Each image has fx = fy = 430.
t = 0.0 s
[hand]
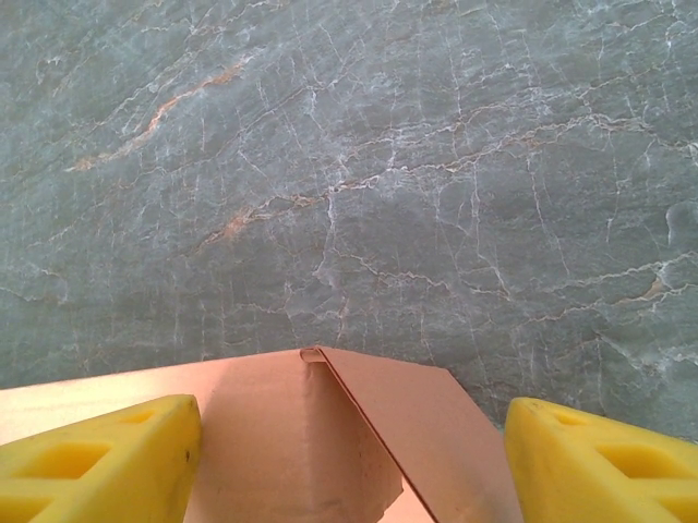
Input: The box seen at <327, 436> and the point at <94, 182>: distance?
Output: Approx. 29.9 centimeters
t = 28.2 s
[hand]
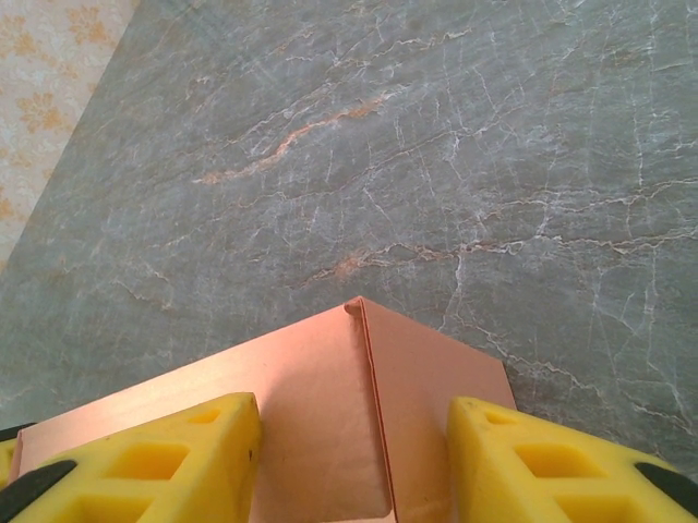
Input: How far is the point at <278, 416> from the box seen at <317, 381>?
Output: Approx. 1.3 centimeters
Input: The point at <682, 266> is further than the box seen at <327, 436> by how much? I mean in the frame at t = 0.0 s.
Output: Approx. 5.5 centimeters
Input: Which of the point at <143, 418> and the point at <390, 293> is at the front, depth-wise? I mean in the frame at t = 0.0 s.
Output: The point at <143, 418>
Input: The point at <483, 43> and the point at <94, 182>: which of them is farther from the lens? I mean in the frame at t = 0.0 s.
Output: The point at <94, 182>
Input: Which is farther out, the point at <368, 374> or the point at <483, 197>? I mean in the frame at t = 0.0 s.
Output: The point at <483, 197>
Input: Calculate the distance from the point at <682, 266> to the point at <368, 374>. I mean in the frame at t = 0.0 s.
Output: Approx. 11.9 centimeters
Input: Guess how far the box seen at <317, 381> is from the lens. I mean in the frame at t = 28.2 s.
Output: Approx. 8.8 centimeters
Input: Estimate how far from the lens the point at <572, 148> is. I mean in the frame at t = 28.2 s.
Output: Approx. 17.6 centimeters
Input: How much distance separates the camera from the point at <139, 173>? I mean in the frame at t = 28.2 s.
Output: Approx. 40.8 centimeters
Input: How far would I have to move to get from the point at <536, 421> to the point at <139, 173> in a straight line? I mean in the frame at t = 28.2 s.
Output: Approx. 42.4 centimeters
